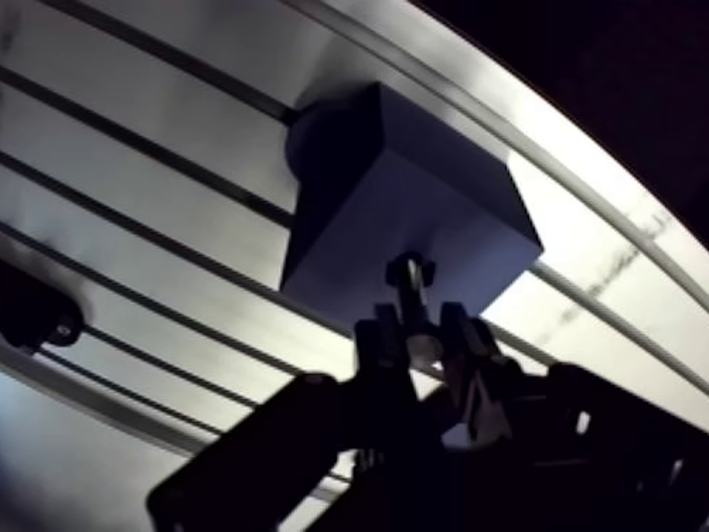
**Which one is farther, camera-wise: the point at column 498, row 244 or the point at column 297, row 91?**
the point at column 297, row 91

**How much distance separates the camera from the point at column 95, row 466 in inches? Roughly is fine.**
roughly 17 inches

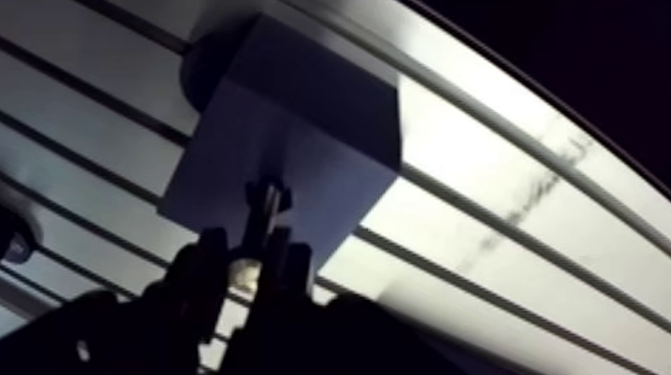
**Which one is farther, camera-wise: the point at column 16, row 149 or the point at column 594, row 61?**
the point at column 594, row 61

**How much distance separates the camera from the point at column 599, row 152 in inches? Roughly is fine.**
roughly 10 inches

